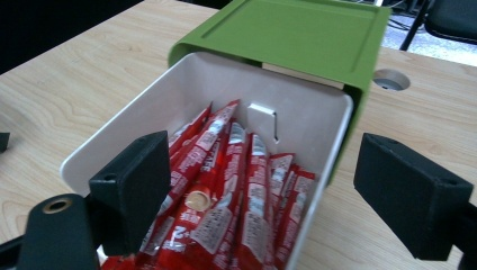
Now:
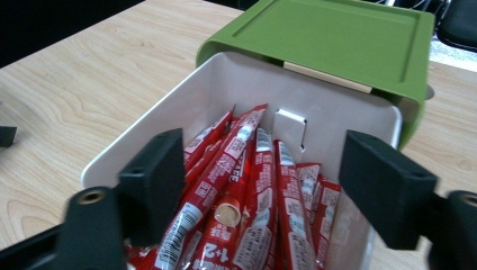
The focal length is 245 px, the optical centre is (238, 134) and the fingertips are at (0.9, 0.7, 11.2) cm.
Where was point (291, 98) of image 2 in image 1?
[265, 93]
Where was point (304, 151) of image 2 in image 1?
[278, 142]
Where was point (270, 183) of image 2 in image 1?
[236, 171]
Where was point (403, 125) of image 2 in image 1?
[353, 111]
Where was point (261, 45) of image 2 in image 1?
[228, 45]
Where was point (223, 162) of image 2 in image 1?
[194, 154]
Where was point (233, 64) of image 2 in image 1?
[205, 64]
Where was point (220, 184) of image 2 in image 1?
[191, 173]
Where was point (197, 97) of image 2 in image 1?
[174, 96]
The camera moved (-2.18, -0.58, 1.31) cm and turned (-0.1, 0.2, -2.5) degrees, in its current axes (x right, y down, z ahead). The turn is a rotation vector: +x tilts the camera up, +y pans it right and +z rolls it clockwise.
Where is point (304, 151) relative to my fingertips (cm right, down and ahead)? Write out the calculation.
Match in image 1: (278, 142)
Lens distortion: small
With the camera's turn undone = (278, 142) rotated by (0.1, -0.2, 2.5) degrees = (277, 143)
Shift in x = 277 - 304 = -27 px
Pixels from centre = 277 - 238 = 39 px
Depth = (focal length * move right - pixels from centre * move ahead) / shift = (245 * (-2.18) - 39 * 1.31) / (-27) = (-534.1 - 51.09) / (-27) = -585.19 / (-27) = 21.7 cm
Right of the camera = (x - centre x) * depth / focal length = (304 - 238) * 21.7 / 245 = 5.8 cm
Down from the camera = (y - centre y) * depth / focal length = (151 - 134) * 21.7 / 245 = 1.5 cm
From the fingertips = (right, down, depth) - fingertips = (5.8, 1.5, 21.7) - (0.9, 0.7, 11.2) = (4.9, 0.8, 10.5) cm
If I closed now, would that point be between the fingertips? no
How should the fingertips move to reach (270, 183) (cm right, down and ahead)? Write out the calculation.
Match in image 1: (236, 171)
Lens distortion: small
With the camera's turn undone = (236, 171) rotated by (0.1, -0.2, 2.5) degrees = (234, 170)
Shift in x = 234 - 270 = -36 px
Pixels from centre = 234 - 238 = -4 px
Depth = (focal length * move right - pixels from centre * move ahead) / shift = (245 * (-2.18) - (-4) * 1.31) / (-36) = (-534.1 - (-5.24)) / (-36) = -528.86 / (-36) = 14.7 cm
Right of the camera = (x - centre x) * depth / focal length = (270 - 238) * 14.7 / 245 = 1.9 cm
Down from the camera = (y - centre y) * depth / focal length = (183 - 134) * 14.7 / 245 = 2.9 cm
From the fingertips = (right, down, depth) - fingertips = (1.9, 2.9, 14.7) - (0.9, 0.7, 11.2) = (1.0, 2.2, 3.5) cm
If I closed now, would that point be between the fingertips? no
